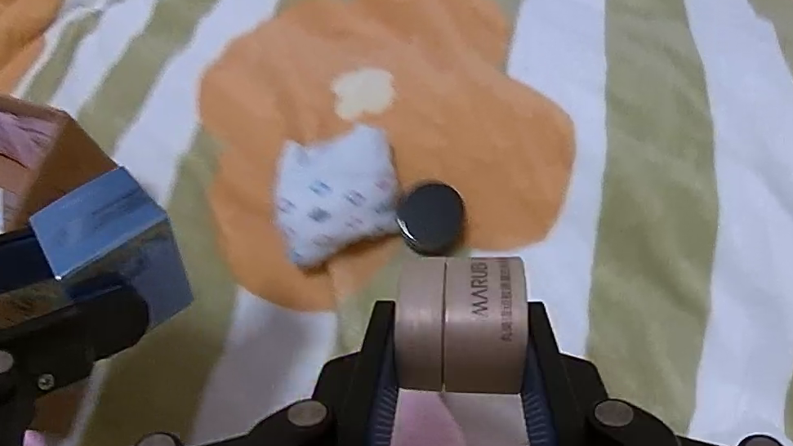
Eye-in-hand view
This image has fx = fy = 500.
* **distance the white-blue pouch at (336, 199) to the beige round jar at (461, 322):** 0.159 m.
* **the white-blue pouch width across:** 0.067 m.
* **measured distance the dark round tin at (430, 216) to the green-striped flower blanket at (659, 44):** 0.217 m.
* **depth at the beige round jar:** 0.104 m.
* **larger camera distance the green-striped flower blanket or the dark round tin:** The green-striped flower blanket.
